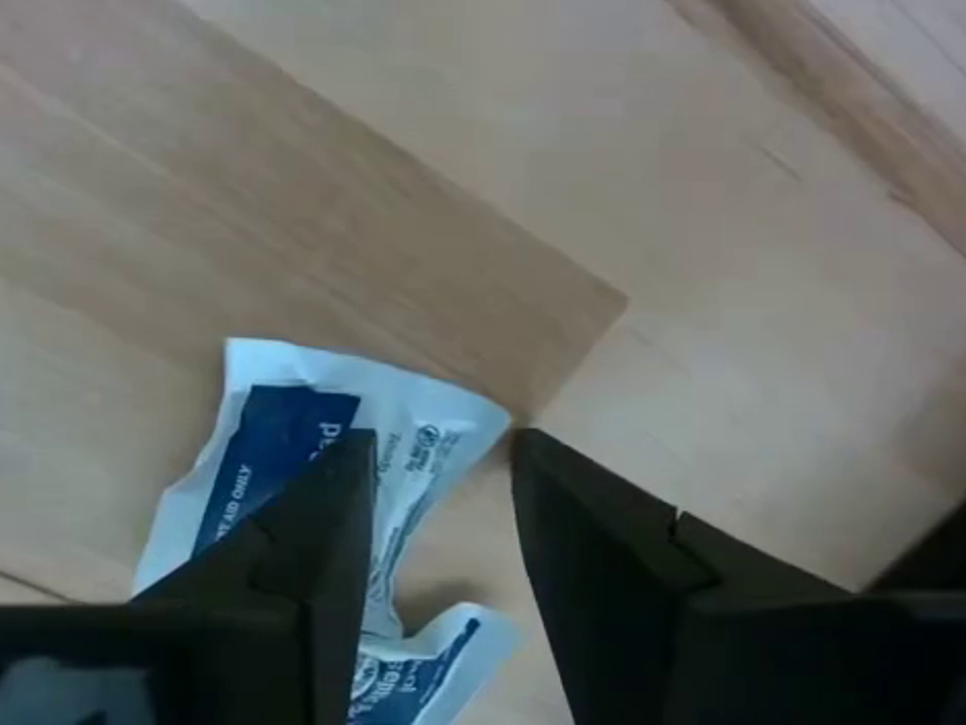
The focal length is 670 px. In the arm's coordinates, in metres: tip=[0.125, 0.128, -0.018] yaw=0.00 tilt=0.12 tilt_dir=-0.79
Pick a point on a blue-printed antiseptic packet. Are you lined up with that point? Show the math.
Blue-printed antiseptic packet: pixel (301, 394)
Going straight down, the gripper lands at: (458, 461)
Gap right in the image ≈ -0.024 m
Gap up in the image ≈ 0.017 m
Image right, in the arm's axes = (cos(yaw), sin(yaw)) = (cos(0.00), sin(0.00)) = (1.000, 0.000)
Image up, in the arm's axes = (-sin(yaw), cos(yaw)) = (0.000, 1.000)
Move = gap right × image right + gap up × image up = -0.024 × (1.000, 0.000) + 0.017 × (0.000, 1.000) = (-0.024, 0.017) m
New position = tip + move = (0.125, 0.128) + (-0.024, 0.017) = (0.101, 0.145) m
Distance to move = √((-0.024)² + 0.017²) = 0.029 m
Lined up (within 0.02 m)? 0.029 ≥ 0.02, so no
